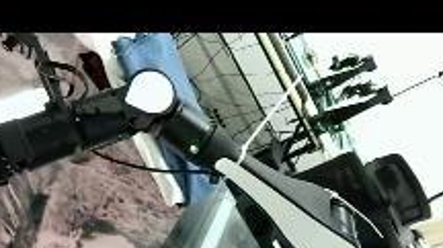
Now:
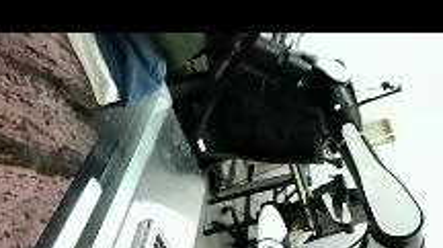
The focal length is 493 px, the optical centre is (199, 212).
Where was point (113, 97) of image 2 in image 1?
[178, 199]
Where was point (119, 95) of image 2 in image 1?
[183, 196]
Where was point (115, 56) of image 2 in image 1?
[178, 166]
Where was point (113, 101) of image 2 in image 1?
[179, 202]
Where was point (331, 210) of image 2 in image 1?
out of view
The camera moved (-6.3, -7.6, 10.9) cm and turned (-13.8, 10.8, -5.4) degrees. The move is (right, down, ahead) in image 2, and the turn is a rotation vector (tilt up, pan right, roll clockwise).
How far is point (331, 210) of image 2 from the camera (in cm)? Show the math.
Match in image 1: out of view, so can't triangulate
Depth by eye ≈ 309.2 cm
